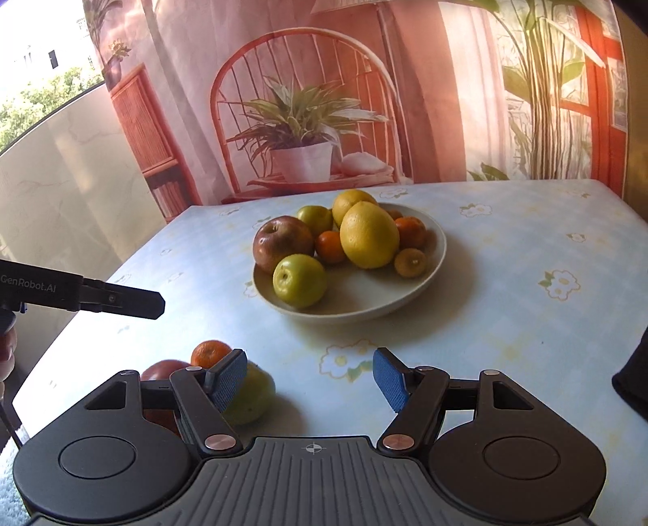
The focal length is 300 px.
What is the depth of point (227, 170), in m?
0.70
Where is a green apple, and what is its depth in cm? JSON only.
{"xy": [300, 276], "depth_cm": 26.1}
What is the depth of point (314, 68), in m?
0.47
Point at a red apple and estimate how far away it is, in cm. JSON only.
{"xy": [284, 236], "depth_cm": 29.6}
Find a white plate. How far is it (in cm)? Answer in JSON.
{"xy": [359, 294], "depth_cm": 27.6}
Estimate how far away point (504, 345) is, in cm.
18.7
